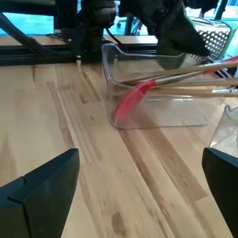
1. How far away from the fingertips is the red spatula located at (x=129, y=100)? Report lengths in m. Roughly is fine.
Approx. 0.29 metres
